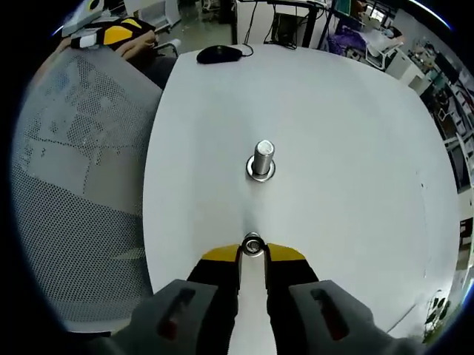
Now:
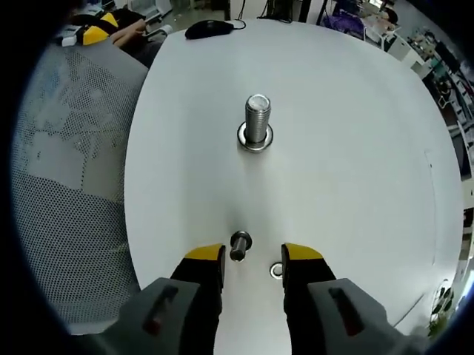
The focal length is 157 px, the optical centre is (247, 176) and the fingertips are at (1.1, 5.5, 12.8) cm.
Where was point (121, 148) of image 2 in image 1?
[137, 166]
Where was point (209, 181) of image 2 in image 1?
[222, 203]
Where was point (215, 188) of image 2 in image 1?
[226, 209]
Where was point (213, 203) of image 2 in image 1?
[225, 221]
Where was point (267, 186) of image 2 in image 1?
[270, 209]
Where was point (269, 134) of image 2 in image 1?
[272, 168]
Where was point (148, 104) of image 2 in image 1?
[163, 129]
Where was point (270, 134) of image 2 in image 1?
[273, 168]
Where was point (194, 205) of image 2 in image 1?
[208, 221]
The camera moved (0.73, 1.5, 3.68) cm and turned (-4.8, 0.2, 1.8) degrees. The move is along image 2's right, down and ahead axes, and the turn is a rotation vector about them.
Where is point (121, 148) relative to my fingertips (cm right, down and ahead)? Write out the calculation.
Match in image 1: (137, 166)
Lens distortion: too large to triangulate
Estimated depth ≈ 18.9 cm
Right of the camera ≈ -20.3 cm
Down from the camera ≈ -4.5 cm
From the fingertips = (right, down, depth) - fingertips = (-20.3, -4.5, 18.9) - (1.1, 5.5, 12.8) = (-21.4, -10.0, 6.1) cm
Is that point where the fingertips would close? no
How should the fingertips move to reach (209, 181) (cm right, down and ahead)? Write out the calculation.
Match in image 1: (222, 203)
Lens distortion: small
Without the rotation = (222, 203) rotated by (4.8, -0.2, -1.8) degrees = (222, 190)
Shift in x = 222 - 209 = 13 px
Pixels from centre = 222 - 247 = -25 px
Depth = (focal length * move right - pixels from centre * move ahead) / shift = (157 * 0.73 - (-25) * 3.68) / 13 = (114.61 - (-92)) / 13 = 206.61 / 13 = 15.9 cm
Right of the camera = (x - centre x) * depth / focal length = (209 - 247) * 15.9 / 157 = -3.8 cm
Down from the camera = (y - centre y) * depth / focal length = (181 - 176) * 15.9 / 157 = 0.5 cm
From the fingertips = (right, down, depth) - fingertips = (-3.8, 0.5, 15.9) - (1.1, 5.5, 12.8) = (-4.9, -5.0, 3.1) cm
Is that point where the fingertips would close? no
